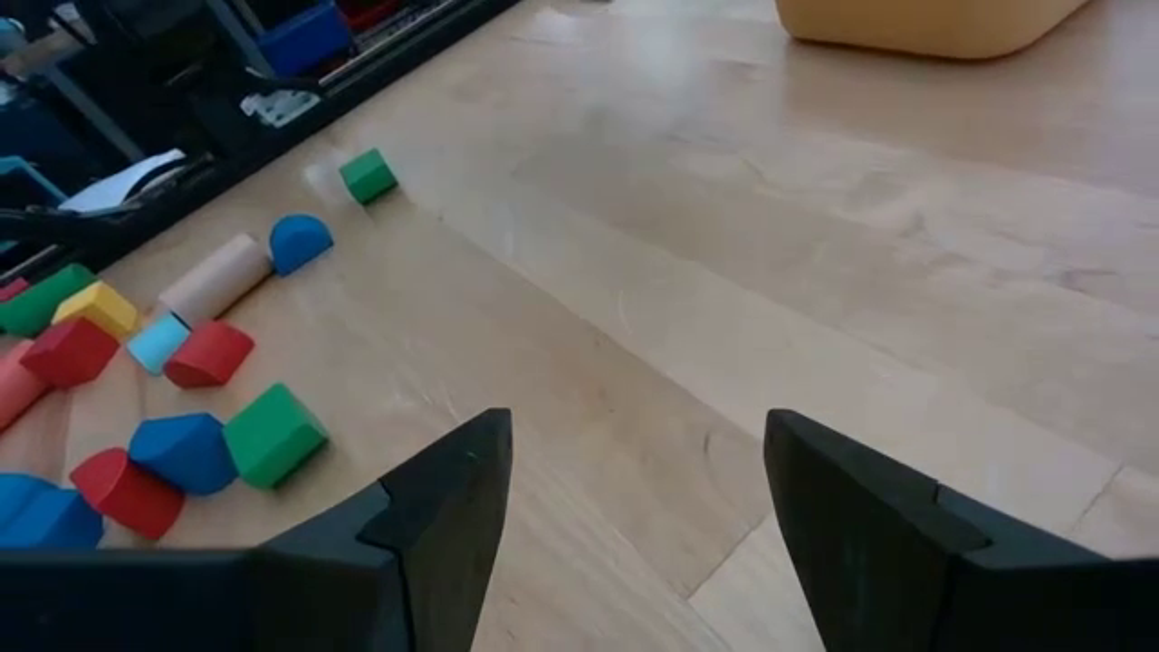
### I'm curious how long the red block at (122, 489) is.
(A) 22 mm
(B) 42 mm
B

### Judging from the image, how far is the red block at (122, 489) from the small green cube at (29, 308)?
(A) 319 mm
(B) 161 mm
A

